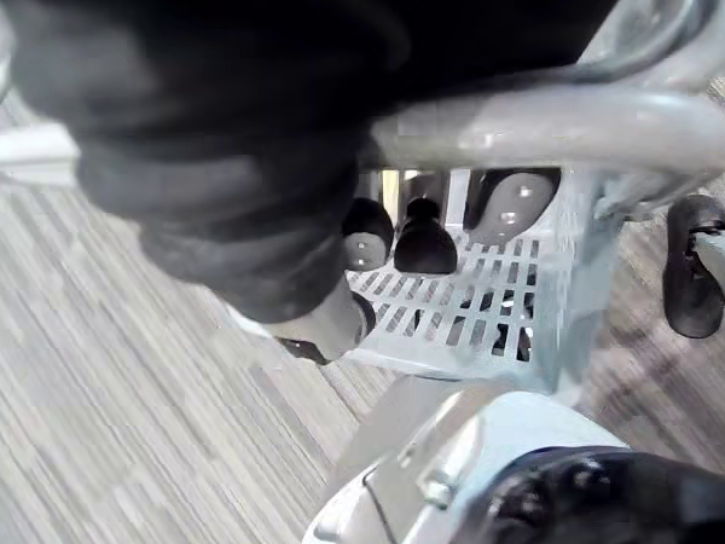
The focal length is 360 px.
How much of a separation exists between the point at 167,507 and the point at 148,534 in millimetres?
97

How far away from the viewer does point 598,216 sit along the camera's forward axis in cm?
15.8

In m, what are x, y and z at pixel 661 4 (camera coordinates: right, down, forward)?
(0.048, -0.043, 0.061)

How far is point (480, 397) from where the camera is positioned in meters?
0.14

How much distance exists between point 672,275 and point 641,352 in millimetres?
114

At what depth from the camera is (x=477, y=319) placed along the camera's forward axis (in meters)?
0.27

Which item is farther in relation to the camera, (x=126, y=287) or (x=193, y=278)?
(x=126, y=287)

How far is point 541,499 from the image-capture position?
100mm

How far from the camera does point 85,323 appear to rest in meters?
0.75

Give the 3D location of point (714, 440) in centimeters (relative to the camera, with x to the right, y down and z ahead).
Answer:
(47.0, 22.5, 48.8)

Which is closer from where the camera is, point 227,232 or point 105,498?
point 227,232

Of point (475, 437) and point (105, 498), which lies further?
point (105, 498)

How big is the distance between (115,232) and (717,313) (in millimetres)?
985

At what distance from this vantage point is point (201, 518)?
0.71m

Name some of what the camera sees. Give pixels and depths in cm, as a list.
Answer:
- basket handle (541, 121): 6.1 cm

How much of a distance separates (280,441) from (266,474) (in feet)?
0.24

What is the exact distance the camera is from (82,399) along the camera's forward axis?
759mm

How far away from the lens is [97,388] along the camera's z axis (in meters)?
0.75
